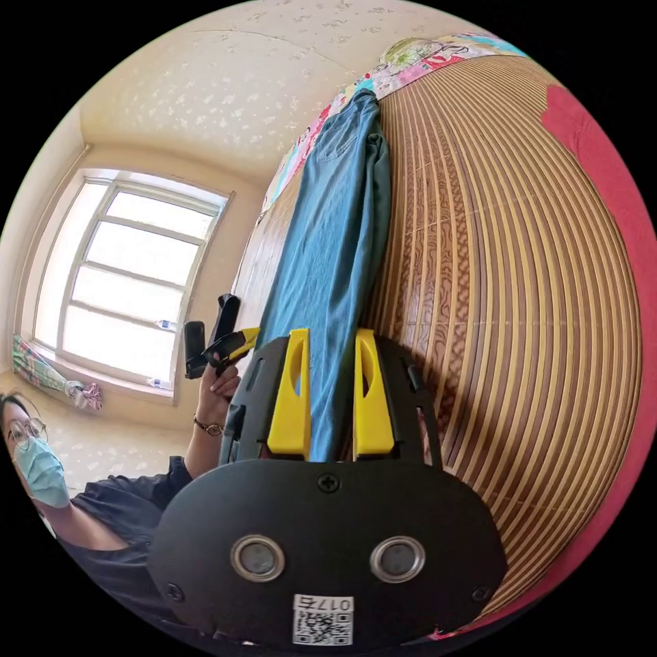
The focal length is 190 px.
Q1. Point (183, 230) to point (215, 233), how far? I need it in mm.
A1. 400 mm

Q2. Tell me if point (428, 353) is farther away than point (183, 230). Reply YES or NO.
A2. NO

Q3. distance from camera to point (412, 179)? I need it in mm.
A3. 145 mm

